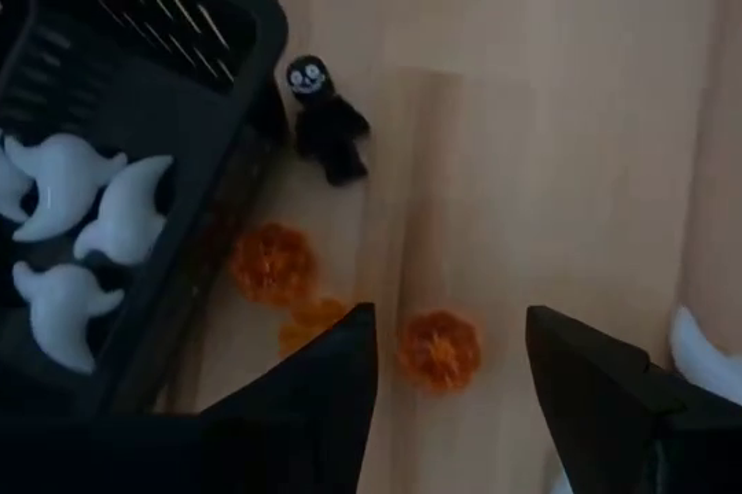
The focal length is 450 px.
the white ghost at pixel (61, 292) distance from fingertips = 107 millimetres
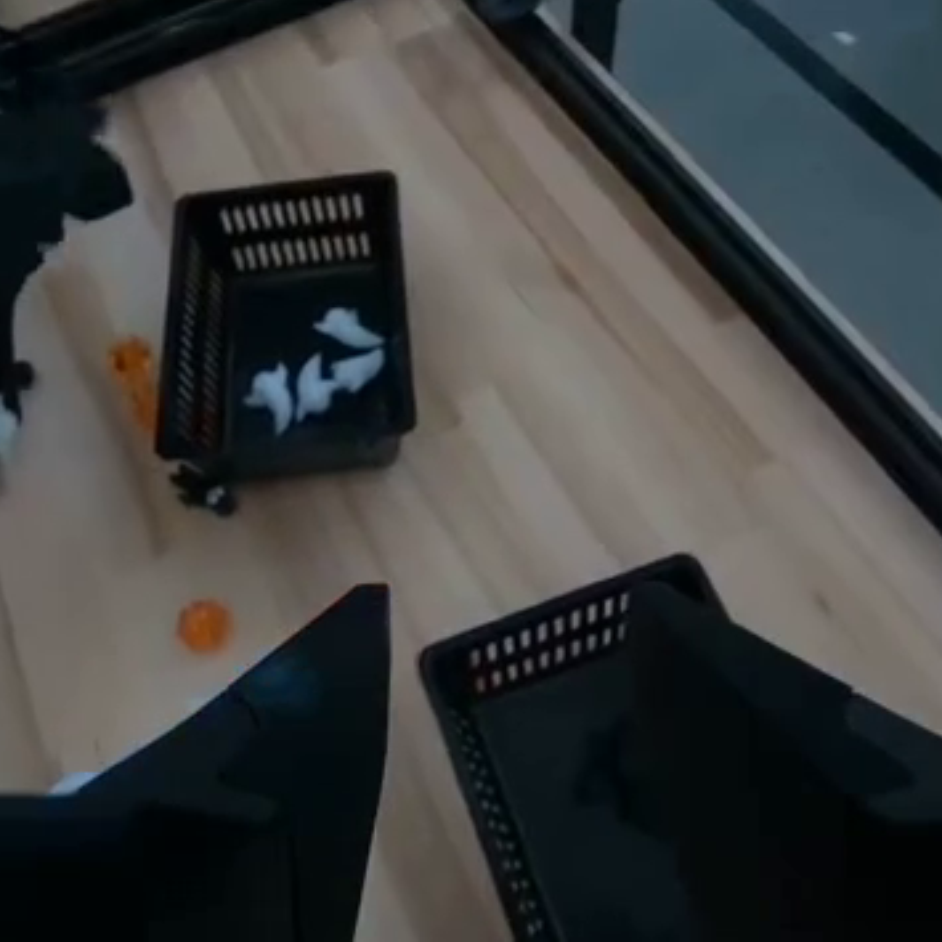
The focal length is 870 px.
the basket at pixel (287, 250) distance from fingertips = 378 millimetres
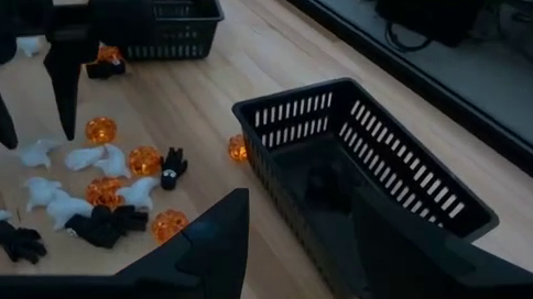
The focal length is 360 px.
the tiny orange pumpkin trinket at pixel (171, 222) distance from fingertips = 157 millimetres
